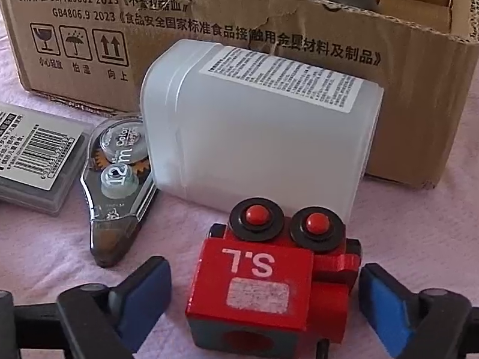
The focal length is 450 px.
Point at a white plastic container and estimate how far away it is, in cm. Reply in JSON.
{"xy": [256, 126], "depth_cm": 15.0}
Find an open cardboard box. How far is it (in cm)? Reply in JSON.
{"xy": [245, 35], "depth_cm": 17.6}
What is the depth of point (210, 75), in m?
0.15
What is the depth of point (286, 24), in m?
0.17
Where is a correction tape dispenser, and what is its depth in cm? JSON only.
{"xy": [116, 186], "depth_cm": 18.5}
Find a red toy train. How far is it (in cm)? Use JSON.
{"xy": [269, 287], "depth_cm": 13.2}
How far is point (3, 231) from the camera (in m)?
0.18
